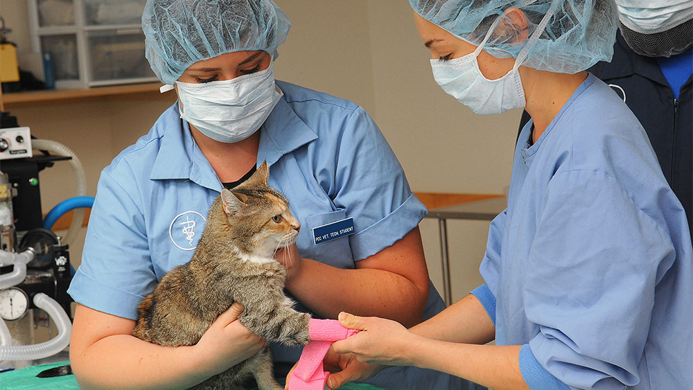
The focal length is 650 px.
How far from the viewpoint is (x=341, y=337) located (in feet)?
4.44

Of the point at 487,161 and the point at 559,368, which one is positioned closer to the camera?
the point at 559,368

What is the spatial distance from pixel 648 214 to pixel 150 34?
119 cm

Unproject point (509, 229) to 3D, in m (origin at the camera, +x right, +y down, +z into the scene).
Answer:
(0.32, 0.07, 1.26)

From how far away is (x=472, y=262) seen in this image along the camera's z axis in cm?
454

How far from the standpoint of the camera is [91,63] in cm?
396

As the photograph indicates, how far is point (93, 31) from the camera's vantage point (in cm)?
388

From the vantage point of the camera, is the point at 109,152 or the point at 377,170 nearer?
the point at 377,170

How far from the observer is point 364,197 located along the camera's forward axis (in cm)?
162

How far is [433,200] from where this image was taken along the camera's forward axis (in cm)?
466

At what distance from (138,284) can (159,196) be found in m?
0.22

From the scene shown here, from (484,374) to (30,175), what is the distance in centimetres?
196

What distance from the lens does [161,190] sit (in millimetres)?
1603

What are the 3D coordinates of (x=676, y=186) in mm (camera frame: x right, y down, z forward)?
(978, -25, 1919)

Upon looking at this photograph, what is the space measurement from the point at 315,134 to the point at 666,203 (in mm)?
866

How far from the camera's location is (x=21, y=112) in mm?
4289

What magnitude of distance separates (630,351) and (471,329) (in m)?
0.49

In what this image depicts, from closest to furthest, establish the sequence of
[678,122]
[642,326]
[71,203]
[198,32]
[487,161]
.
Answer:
[642,326], [198,32], [678,122], [71,203], [487,161]

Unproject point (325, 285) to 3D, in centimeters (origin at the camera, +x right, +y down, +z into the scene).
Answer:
(-5, 21, 150)

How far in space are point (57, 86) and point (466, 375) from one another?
3773 millimetres

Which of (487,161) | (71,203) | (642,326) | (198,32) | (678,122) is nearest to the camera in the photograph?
(642,326)

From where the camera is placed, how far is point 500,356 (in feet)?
3.73

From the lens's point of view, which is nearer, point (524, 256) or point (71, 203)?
point (524, 256)
